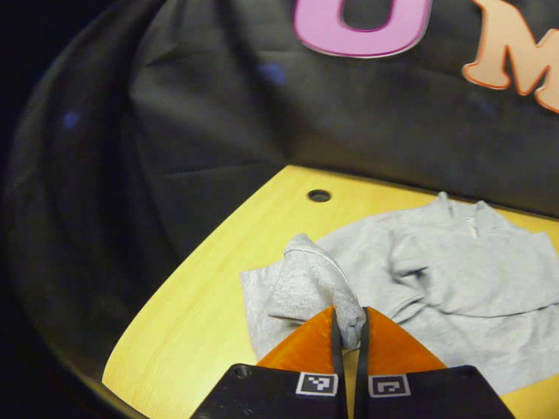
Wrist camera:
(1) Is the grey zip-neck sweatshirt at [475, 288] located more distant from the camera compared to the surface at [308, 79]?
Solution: no
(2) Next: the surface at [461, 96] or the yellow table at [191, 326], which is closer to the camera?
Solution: The yellow table at [191, 326] sits closer.
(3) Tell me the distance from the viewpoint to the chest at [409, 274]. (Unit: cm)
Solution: 28.5 centimetres or so.
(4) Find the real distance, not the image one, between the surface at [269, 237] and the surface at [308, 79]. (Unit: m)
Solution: About 0.372 metres.
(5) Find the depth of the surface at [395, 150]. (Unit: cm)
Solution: It's about 45.7 centimetres away.
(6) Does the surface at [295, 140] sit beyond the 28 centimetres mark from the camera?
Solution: yes
